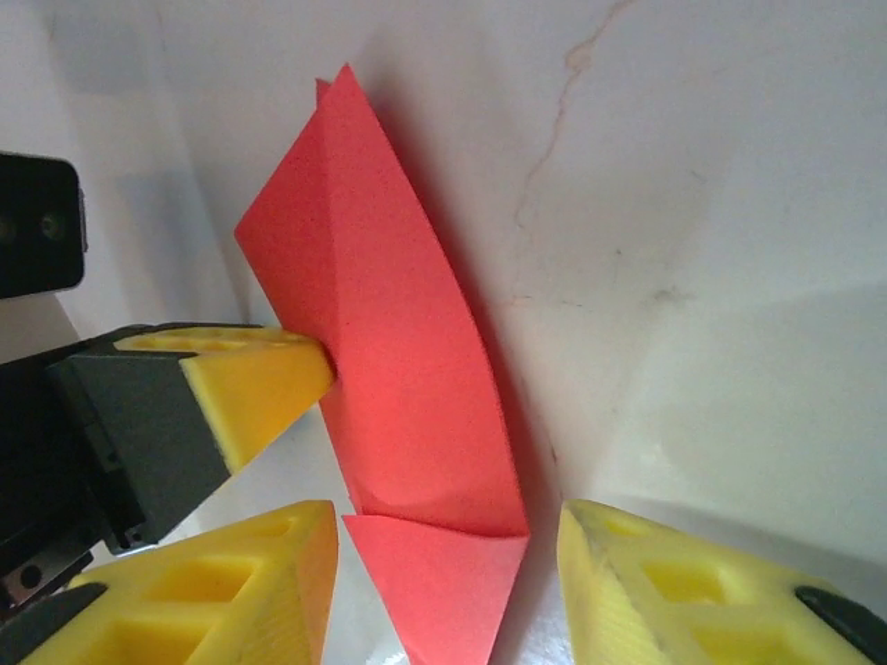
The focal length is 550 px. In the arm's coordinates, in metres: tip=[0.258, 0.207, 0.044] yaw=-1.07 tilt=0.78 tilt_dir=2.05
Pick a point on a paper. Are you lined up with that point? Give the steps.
Paper: at (337, 238)
Going straight down, the gripper lands at: (557, 445)
Offset right in the picture ≈ -0.065 m
Offset up in the picture ≈ 0.032 m
Picture right, in the arm's axes = (cos(yaw), sin(yaw)) = (cos(-1.07), sin(-1.07)) = (0.480, -0.877)
Picture up, in the arm's axes = (-sin(yaw), cos(yaw)) = (0.877, 0.480)
Move = offset right * picture right + offset up * picture up = -0.065 * (0.480, -0.877) + 0.032 * (0.877, 0.480) = (-0.003, 0.072) m
New position = tip + move = (0.258, 0.207) + (-0.003, 0.072) = (0.255, 0.279) m
Distance to move = sqrt((-0.003)^2 + 0.072^2) = 0.072 m
Lined up (within 0.02 m)? 0.072 >= 0.02, so no
